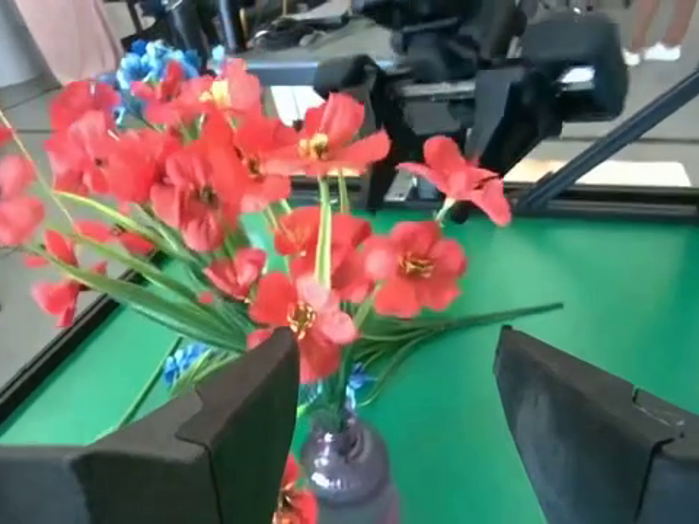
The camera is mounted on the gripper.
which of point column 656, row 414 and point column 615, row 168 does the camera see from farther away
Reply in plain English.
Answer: Of point column 656, row 414 and point column 615, row 168, the one farther from the camera is point column 615, row 168.
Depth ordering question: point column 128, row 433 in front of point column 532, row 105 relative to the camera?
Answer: yes
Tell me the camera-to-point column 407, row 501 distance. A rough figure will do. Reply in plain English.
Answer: Point column 407, row 501 is at a depth of 14 inches.
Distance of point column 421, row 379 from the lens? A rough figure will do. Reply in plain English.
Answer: Seen from the camera, point column 421, row 379 lies at a depth of 18 inches.
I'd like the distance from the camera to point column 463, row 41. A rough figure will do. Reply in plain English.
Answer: The camera is separated from point column 463, row 41 by 10 inches.
